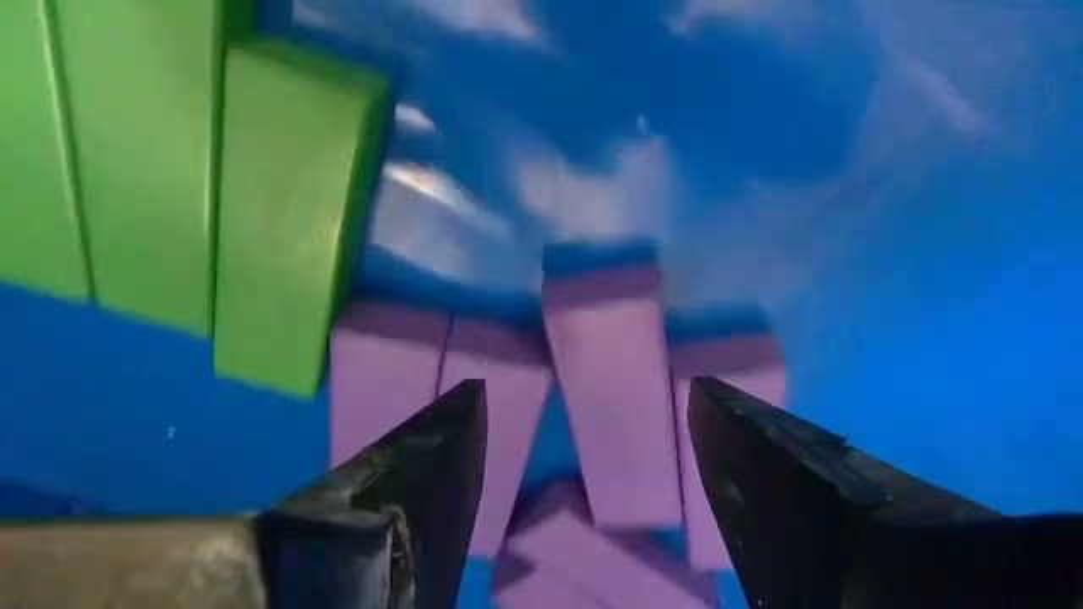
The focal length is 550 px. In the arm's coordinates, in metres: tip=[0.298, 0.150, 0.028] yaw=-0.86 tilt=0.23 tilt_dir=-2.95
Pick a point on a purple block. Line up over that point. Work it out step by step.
Purple block: at (603, 307)
Where the gripper would land: (600, 342)
Error right in the image ≈ 0.000 m
Error up in the image ≈ 0.009 m
Image right, in the arm's axes = (cos(yaw), sin(yaw)) = (cos(-0.86), sin(-0.86)) = (0.652, -0.758)
Image up, in the arm's axes = (-sin(yaw), cos(yaw)) = (0.758, 0.652)
Move = error right * image right + error up * image up = 0.000 * (0.652, -0.758) + 0.009 * (0.758, 0.652) = (0.007, 0.006) m
Target = tip + move = (0.298, 0.150) + (0.007, 0.006) = (0.305, 0.156) m
Distance to move = sqrt(0.007^2 + 0.006^2) = 0.009 m
Already lined up (within 0.02 m)? 0.009 < 0.02, so yes
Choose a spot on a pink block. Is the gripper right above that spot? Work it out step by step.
Pink block: at (742, 361)
Where the gripper would land: (600, 342)
Error right in the image ≈ 0.033 m
Error up in the image ≈ -0.006 m
Image right, in the arm's axes = (cos(yaw), sin(yaw)) = (cos(-0.86), sin(-0.86)) = (0.652, -0.758)
Image up, in the arm's axes = (-sin(yaw), cos(yaw)) = (0.758, 0.652)
Move = error right * image right + error up * image up = 0.033 * (0.652, -0.758) + (-0.006) * (0.758, 0.652) = (0.017, -0.029) m
Target = tip + move = (0.298, 0.150) + (0.017, -0.029) = (0.315, 0.121) m
Distance to move = sqrt(0.017^2 + (-0.029)^2) = 0.034 m
Lined up (within 0.02 m)? 0.034 >= 0.02, so no
